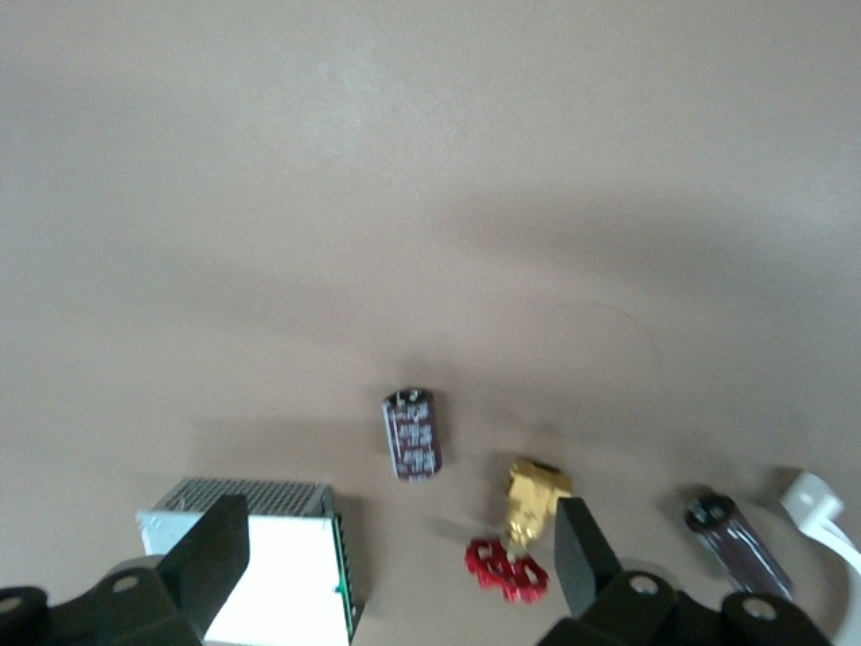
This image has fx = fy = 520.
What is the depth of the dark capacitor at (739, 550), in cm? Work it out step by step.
Real size ≈ 2.4 cm
Edges: (723, 564), (757, 537)
Size in pixels = √((757 − 723)² + (564 − 537)²) = 43 px
Distance from the camera = focal length × real size / size in pixels = 520 × 2.4 / 43 = 29.0 cm
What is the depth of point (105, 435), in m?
0.359
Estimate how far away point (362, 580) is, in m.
0.361
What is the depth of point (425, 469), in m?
0.299
